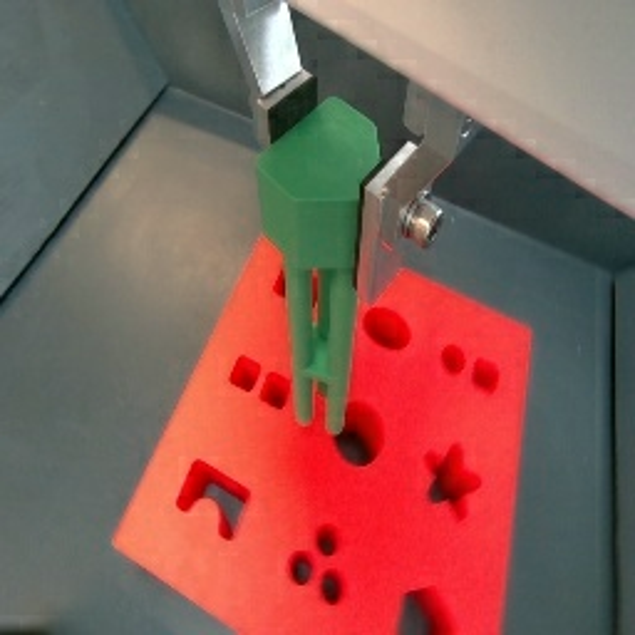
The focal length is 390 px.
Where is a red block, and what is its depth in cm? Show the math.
Position in the image: (326, 544)
Opposite edges: (173, 420), (515, 493)
Apparent size = √((515 - 173)² + (493 - 420)²) = 350 px
Physical size ≈ 23.3 cm
Depth = focal length · physical size / apparent size = 390 · 23.3 / 350 = 26.0 cm
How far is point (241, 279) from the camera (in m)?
0.31
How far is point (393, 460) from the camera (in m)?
0.26
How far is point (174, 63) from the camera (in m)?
0.46
